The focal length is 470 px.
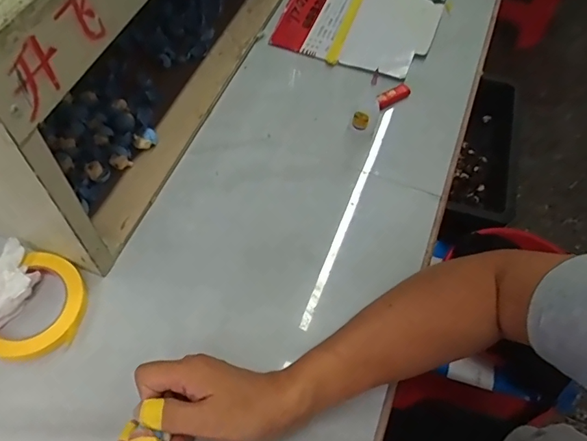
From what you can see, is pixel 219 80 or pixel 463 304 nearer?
pixel 463 304

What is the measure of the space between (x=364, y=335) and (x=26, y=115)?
12.31 inches

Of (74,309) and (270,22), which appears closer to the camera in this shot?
(74,309)

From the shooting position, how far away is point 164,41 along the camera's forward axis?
2.137 ft

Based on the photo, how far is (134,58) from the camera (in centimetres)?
63.8

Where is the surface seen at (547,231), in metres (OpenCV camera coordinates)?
(0.731, 0.032, 1.389)

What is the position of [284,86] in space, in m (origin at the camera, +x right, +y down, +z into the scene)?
(-0.012, -0.179, 0.641)

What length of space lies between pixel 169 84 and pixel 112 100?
0.08 metres

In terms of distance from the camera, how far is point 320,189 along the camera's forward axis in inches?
22.24

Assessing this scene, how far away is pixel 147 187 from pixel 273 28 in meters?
0.32

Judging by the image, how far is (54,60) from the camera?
0.33 metres

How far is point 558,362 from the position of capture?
0.37 metres

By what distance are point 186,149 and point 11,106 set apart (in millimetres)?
282

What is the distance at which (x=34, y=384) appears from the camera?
431 mm

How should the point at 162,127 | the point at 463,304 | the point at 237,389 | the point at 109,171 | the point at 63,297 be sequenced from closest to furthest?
1. the point at 237,389
2. the point at 463,304
3. the point at 63,297
4. the point at 109,171
5. the point at 162,127

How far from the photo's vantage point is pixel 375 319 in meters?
0.43

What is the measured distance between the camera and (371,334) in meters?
0.41

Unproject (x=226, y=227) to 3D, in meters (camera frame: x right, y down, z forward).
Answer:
(-0.077, 0.008, 0.538)

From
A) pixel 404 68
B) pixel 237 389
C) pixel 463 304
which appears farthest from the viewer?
pixel 404 68

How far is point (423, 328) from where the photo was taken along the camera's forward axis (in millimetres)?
425

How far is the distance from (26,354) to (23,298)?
5.5 centimetres

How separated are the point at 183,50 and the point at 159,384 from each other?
1.491ft
